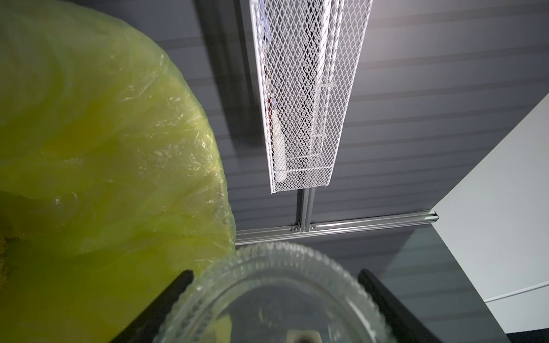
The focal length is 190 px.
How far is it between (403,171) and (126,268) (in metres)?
0.631

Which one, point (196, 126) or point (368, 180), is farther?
point (368, 180)

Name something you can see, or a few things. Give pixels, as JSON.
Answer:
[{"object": "empty squat clear glass jar", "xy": [276, 296]}]

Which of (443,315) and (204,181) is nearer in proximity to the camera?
(204,181)

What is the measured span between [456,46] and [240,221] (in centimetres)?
65.9

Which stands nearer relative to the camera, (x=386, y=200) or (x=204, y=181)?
(x=204, y=181)

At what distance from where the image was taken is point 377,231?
718 millimetres

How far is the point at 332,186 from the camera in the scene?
56.8 cm

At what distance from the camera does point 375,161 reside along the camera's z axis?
0.507 metres

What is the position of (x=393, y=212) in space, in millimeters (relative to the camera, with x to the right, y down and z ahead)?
(439, 144, 709)

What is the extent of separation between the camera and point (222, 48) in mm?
301

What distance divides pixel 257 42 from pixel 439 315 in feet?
2.592

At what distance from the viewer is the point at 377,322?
0.069 m

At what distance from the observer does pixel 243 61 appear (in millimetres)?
316

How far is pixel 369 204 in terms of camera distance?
0.657 metres

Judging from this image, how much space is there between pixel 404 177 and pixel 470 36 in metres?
0.342

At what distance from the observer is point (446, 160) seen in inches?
20.60

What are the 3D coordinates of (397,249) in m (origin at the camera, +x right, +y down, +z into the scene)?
(0.430, 0.257, 0.673)
